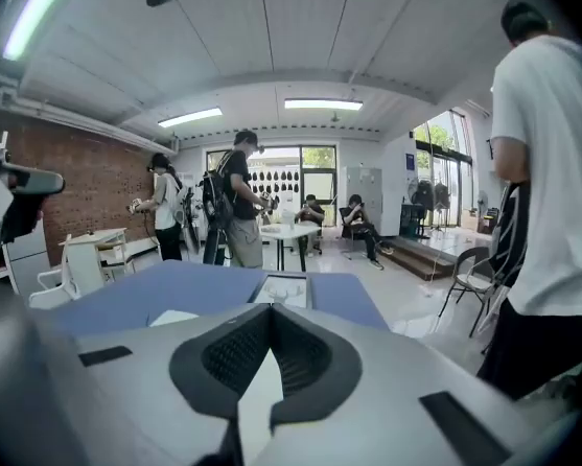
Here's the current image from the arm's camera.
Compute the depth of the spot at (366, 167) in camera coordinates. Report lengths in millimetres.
About 3712 millimetres.
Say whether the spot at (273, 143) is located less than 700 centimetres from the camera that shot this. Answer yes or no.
Yes.
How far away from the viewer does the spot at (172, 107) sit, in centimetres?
The camera is 208.6 centimetres from the spot at (172, 107).
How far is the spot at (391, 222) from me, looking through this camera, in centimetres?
About 399.5 centimetres.
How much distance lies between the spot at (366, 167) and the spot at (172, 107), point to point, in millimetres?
Somewhere around 4595 millimetres.
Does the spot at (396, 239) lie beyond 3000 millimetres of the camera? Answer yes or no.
Yes.
